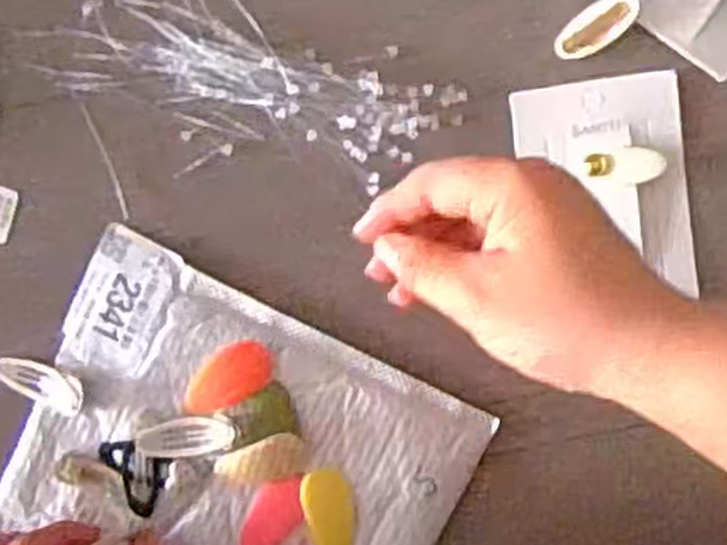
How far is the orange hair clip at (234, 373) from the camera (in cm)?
43.7
